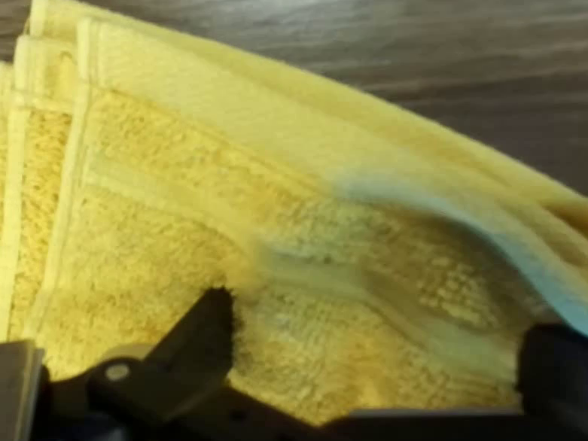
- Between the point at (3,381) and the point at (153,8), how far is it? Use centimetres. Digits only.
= 10.6
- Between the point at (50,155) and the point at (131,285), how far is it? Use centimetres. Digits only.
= 4.4
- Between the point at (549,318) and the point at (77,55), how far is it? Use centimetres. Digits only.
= 13.7
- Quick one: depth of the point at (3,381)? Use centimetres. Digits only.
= 9.8
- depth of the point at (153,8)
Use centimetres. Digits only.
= 15.5
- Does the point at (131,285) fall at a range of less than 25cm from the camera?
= Yes
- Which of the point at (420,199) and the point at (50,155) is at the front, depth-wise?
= point at (420,199)
